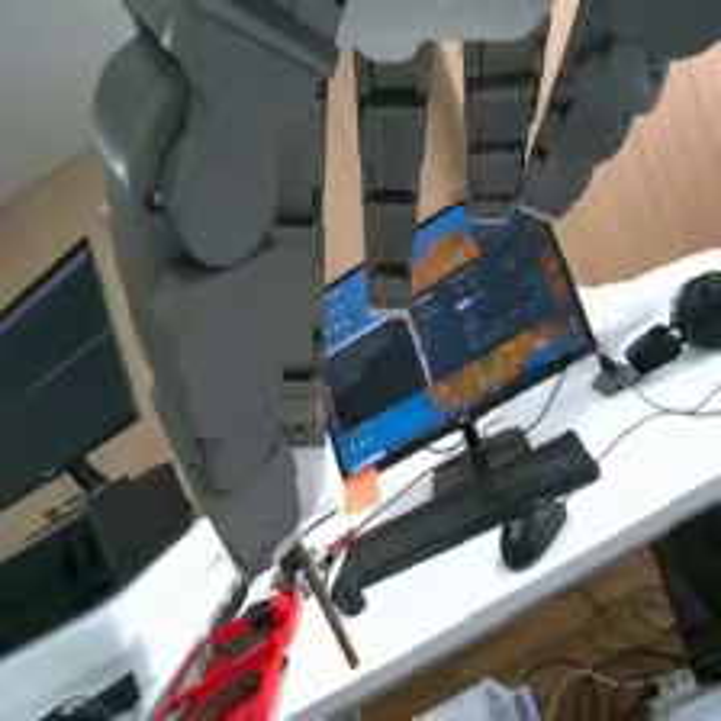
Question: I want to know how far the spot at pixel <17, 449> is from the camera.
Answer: approximately 986 millimetres

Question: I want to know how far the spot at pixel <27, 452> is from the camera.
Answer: approximately 980 millimetres

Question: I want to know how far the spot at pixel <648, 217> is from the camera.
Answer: approximately 2332 millimetres

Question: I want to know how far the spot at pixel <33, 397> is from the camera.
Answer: approximately 976 millimetres

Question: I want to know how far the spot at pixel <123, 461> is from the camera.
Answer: approximately 2710 millimetres

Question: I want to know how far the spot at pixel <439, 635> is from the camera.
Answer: approximately 509 millimetres

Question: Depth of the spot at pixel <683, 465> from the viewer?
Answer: approximately 545 millimetres

